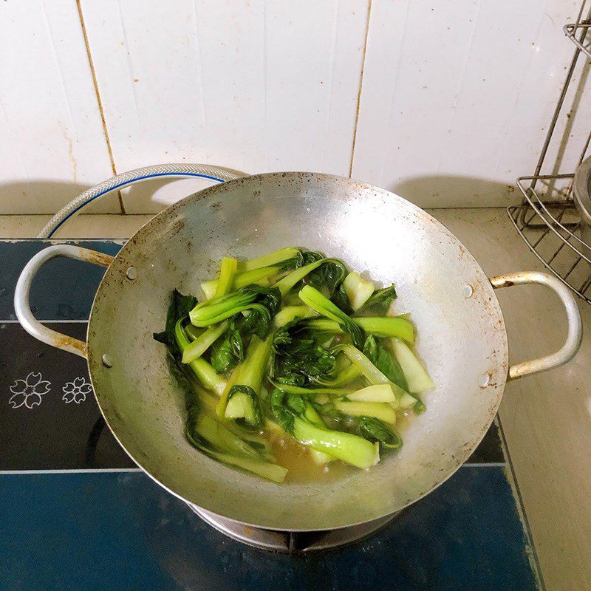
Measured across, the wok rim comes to 365 mm.
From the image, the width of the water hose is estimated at 13 mm.
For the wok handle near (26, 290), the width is 74 mm.
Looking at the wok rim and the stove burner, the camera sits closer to the stove burner.
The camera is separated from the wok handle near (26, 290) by 618 mm.
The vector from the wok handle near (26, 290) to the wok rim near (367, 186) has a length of 314 mm.
